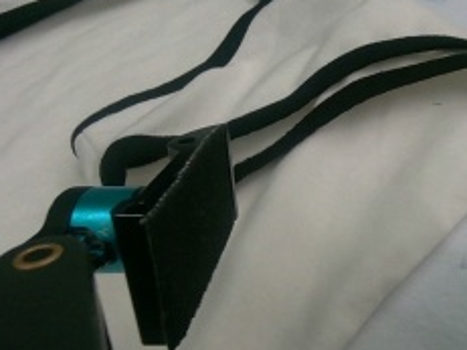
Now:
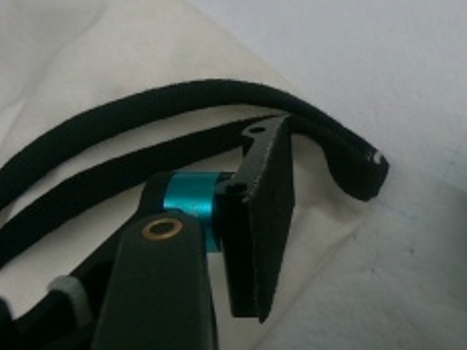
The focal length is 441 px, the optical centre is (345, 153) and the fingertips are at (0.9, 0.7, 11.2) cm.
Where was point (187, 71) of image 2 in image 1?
[429, 30]
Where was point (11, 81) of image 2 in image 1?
[288, 46]
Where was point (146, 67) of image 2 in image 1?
[404, 25]
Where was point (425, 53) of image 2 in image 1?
out of view
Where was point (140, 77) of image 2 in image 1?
[401, 29]
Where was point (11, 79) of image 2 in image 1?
[288, 45]
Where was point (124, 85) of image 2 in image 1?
[390, 33]
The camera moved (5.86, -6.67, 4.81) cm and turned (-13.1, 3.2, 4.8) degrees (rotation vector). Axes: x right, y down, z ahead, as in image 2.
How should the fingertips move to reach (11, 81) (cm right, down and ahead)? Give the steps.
Same point in image 1: (288, 46)
Lens distortion: small
With the camera's turn undone = (288, 46) rotated by (13.1, -3.2, -4.8) degrees = (242, -64)
Parallax in x = 242 − 11 = 231 px
Pixels from centre = 242 − 345 = -103 px
Depth = (focal length × move right − pixels from centre × move ahead) ÷ parallax = (441 × 5.86 − (-103) × 4.81) ÷ 231 = (2584.26 − (-495.43)) ÷ 231 = 3079.69 ÷ 231 = 13.3 cm
Right of the camera = (x − centre x) × depth ÷ focal length = (11 − 345) × 13.3 ÷ 441 = -10.1 cm
Down from the camera = (y − centre y) × depth ÷ focal length = (81 − 153) × 13.3 ÷ 441 = -2.2 cm
Offset = (right, down, depth) − fingertips = (-10.1, -2.2, 13.3) − (0.9, 0.7, 11.2) = (-11.0, -2.9, 2.1) cm
Between the fingers? no
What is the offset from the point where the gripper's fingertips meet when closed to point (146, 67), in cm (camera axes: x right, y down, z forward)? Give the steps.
Same point in image 1: (404, 25)
Lens distortion: small
With the camera's turn undone = (404, 25) rotated by (13.1, -3.2, -4.8) degrees = (367, -97)
Parallax in x = 367 − 146 = 221 px
Pixels from centre = 367 − 345 = 22 px
Depth = (focal length × move right − pixels from centre × move ahead) ÷ parallax = (441 × 5.86 − 22 × 4.81) ÷ 221 = (2584.26 − 105.82) ÷ 221 = 2478.44 ÷ 221 = 11.2 cm
Right of the camera = (x − centre x) × depth ÷ focal length = (146 − 345) × 11.2 ÷ 441 = -5.1 cm
Down from the camera = (y − centre y) × depth ÷ focal length = (67 − 153) × 11.2 ÷ 441 = -2.2 cm
Offset = (right, down, depth) − fingertips = (-5.1, -2.2, 11.2) − (0.9, 0.7, 11.2) = (-6.0, -2.9, 0.0) cm
Between the fingers? no
